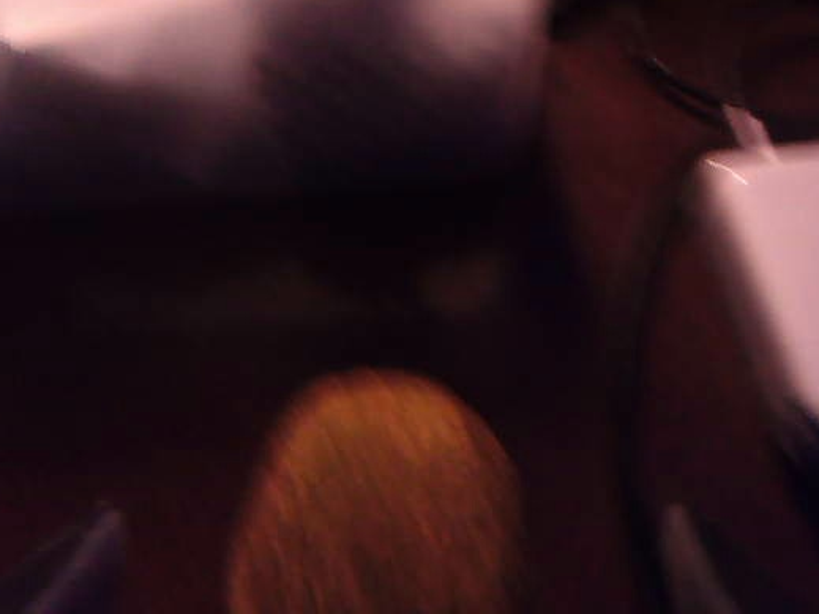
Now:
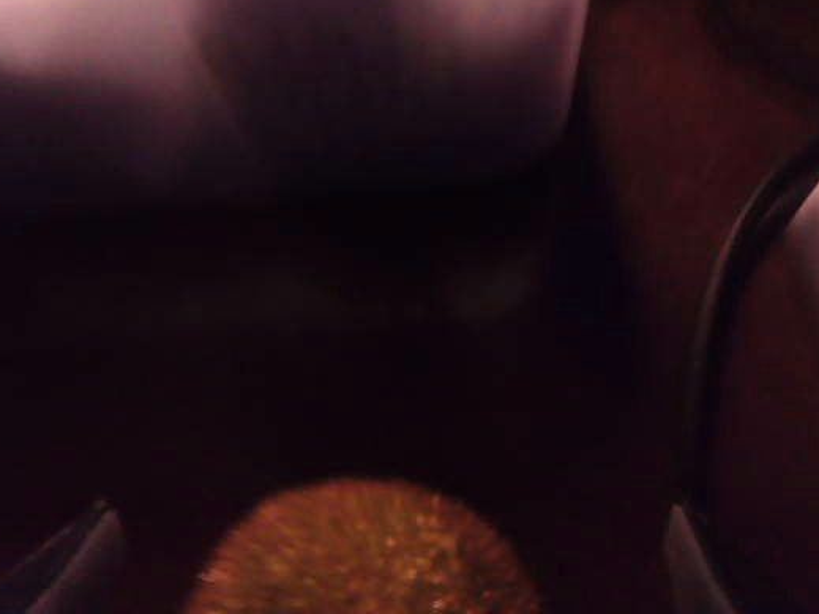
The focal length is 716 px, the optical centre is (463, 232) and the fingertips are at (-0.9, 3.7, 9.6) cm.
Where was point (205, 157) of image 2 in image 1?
[240, 158]
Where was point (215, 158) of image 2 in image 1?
[247, 159]
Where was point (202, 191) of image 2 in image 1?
[232, 189]
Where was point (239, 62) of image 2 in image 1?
[276, 77]
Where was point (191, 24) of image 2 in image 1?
[244, 46]
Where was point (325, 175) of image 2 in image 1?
[334, 177]
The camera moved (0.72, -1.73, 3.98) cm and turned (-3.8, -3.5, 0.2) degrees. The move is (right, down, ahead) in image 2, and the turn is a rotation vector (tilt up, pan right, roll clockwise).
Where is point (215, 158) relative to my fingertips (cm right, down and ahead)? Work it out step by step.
Same point in image 1: (247, 159)
Lens distortion: small
Corrected for the turn = (247, 159) rotated by (3.8, 3.5, -0.2) degrees = (292, 113)
Parallax in x = 292 − 215 = 77 px
Pixels from centre = 292 − 463 = -171 px
Depth = (focal length × move right − pixels from centre × move ahead) / parallax = (716 × 0.72 − (-171) × 3.98) / 77 = (515.52 − (-680.58)) / 77 = 1196.1 / 77 = 15.5 cm
Right of the camera = (x − centre x) × depth / focal length = (215 − 463) × 15.5 / 716 = -5.4 cm
Down from the camera = (y − centre y) × depth / focal length = (158 − 232) × 15.5 / 716 = -1.6 cm
Offset = (right, down, depth) − fingertips = (-5.4, -1.6, 15.5) − (-0.9, 3.7, 9.6) = (-4.5, -5.3, 5.9) cm
Between the fingers? no
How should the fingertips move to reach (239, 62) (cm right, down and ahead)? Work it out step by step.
Same point in image 1: (276, 77)
Lens distortion: small
Corrected for the turn = (276, 77) rotated by (3.8, 3.5, -0.2) degrees = (319, 30)
Parallax in x = 319 − 239 = 80 px
Pixels from centre = 319 − 463 = -144 px
Depth = (focal length × move right − pixels from centre × move ahead) / parallax = (716 × 0.72 − (-144) × 3.98) / 80 = (515.52 − (-573.12)) / 80 = 1088.64 / 80 = 13.6 cm
Right of the camera = (x − centre x) × depth / focal length = (239 − 463) × 13.6 / 716 = -4.3 cm
Down from the camera = (y − centre y) × depth / focal length = (62 − 232) × 13.6 / 716 = -3.2 cm
Offset = (right, down, depth) − fingertips = (-4.3, -3.2, 13.6) − (-0.9, 3.7, 9.6) = (-3.4, -6.9, 4.0) cm
Between the fingers? no
